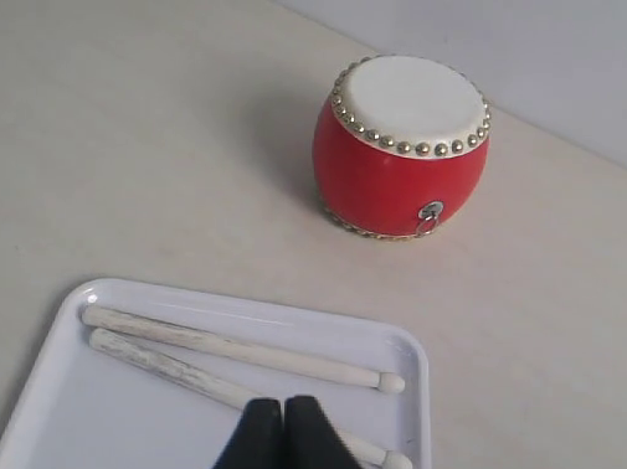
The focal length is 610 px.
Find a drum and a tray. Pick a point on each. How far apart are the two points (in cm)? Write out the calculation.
Drum: pixel (402, 129), depth ≈ 43.7 cm
Tray: pixel (107, 446), depth ≈ 38.5 cm
Offset across the image ≈ 28.8 cm
Depth offset = 43.7 − 38.5 = 5.2 cm
Distance = √(offset across the image² + depth offset²) = √(28.8² + 5.2²) = 29.3 cm
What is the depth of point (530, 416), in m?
0.420
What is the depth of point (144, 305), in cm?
44.9
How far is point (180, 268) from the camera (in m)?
0.476
